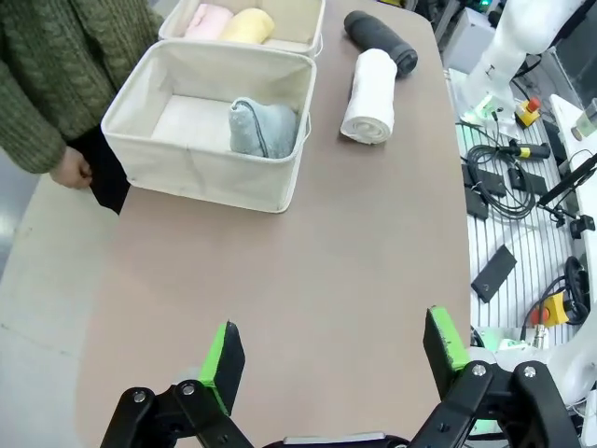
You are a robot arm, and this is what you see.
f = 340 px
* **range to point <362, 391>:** 439 millimetres
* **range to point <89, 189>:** 1422 millimetres
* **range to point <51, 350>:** 1110 millimetres
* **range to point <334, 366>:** 450 millimetres
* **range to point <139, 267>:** 467 millimetres
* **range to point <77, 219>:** 1355 millimetres
